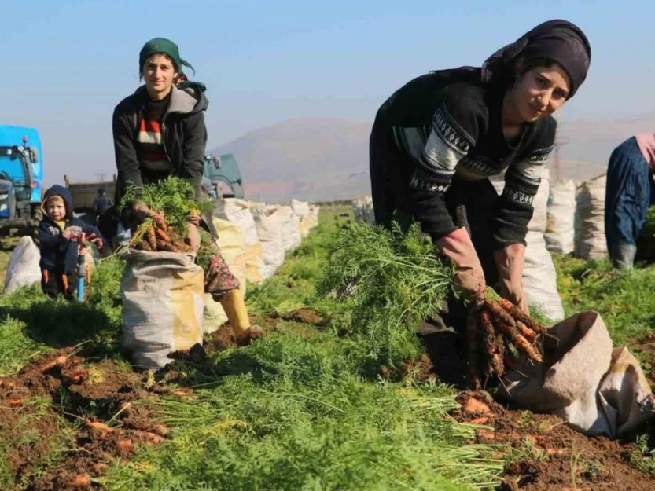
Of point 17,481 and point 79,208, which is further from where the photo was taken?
point 79,208

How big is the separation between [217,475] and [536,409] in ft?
6.96

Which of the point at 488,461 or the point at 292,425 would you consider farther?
the point at 488,461

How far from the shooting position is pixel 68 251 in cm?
782

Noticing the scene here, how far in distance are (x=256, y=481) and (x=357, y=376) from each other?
171cm

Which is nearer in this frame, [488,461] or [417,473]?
[417,473]

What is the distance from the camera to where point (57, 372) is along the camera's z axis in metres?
5.11

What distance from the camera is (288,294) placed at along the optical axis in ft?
26.5

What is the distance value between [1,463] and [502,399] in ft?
7.41

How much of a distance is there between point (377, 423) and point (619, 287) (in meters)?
4.79

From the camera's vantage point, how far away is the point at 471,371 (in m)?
4.50

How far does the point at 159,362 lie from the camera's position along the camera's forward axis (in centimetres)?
532

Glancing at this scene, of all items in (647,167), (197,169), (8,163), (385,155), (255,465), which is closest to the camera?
(255,465)

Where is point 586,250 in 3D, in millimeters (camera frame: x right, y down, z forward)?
(3375, 72, 12016)

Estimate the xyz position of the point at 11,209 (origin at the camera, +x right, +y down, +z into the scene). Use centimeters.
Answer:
(-622, -71, 1869)

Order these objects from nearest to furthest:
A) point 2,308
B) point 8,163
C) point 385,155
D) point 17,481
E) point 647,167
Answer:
point 17,481, point 385,155, point 2,308, point 647,167, point 8,163

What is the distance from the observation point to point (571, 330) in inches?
179

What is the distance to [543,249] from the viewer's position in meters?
6.89

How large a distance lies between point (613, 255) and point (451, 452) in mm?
5431

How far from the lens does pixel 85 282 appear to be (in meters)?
7.87

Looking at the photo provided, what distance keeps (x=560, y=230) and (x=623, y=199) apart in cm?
470

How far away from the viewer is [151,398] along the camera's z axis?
14.2ft

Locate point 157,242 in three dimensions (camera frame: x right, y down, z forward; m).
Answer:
(-0.97, -0.02, 5.40)
